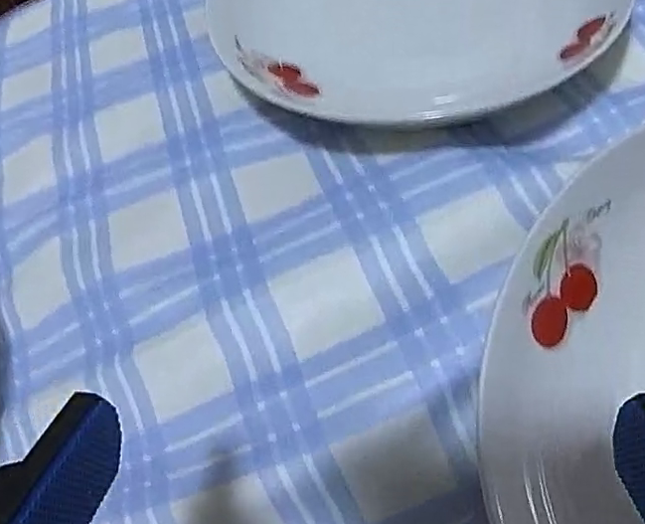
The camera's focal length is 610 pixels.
[request] Nearer to camera: point 586,360, or point 106,85? Answer in a sentence.
[reply] Pretty sure it's point 586,360.
[request] Checking: how far is point 491,231 from point 106,85? Round it. Answer in a sentence.
[reply] It comes to 18 centimetres.
[request] the depth at point 153,177? Round it. Answer in a sentence.
[reply] It's roughly 23 centimetres from the lens.
